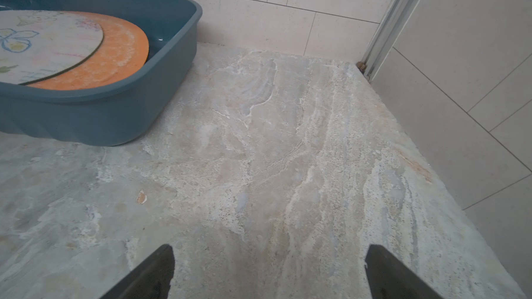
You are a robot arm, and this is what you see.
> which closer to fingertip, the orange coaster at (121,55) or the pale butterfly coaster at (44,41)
the orange coaster
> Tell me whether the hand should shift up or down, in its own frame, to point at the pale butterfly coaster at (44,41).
up
